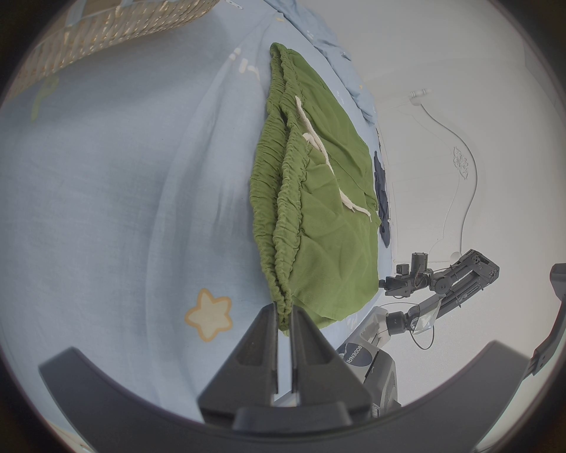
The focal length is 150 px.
**Question:** Could you check which is nearer to the camera, pixel [231, 317] or pixel [151, 143]?
**Answer:** pixel [151, 143]

**Question:** Estimate the distance between the camera and pixel [393, 228]. In cm, please. No need to be exact. Leave out the unit.
**Answer:** 87

**Question:** Measure pixel [254, 310] to pixel [207, 193], straight line. In cm, please. No need to be exact. Leave out the unit.
**Answer:** 10

**Question:** depth from camera for pixel [211, 137]
In cm, please. No need to be exact. Leave out the unit.
**Answer:** 10

**Question:** Guess how far pixel [254, 310] is from the lens. In cm, please. No need to be exact. Leave out the unit.
**Answer:** 12

**Question:** I'd like the distance from the camera to pixel [353, 115]. In cm, please. No need to be exact. Leave out the unit.
**Answer:** 47

**Question:** Camera distance of pixel [207, 193]? In cm, please. No need to be exact. Leave out the unit.
**Answer:** 10

**Question:** Give me the direct distance from pixel [151, 143] to pixel [211, 137]. In cm, please. No need to be exact. Leave out the unit.
**Answer:** 4

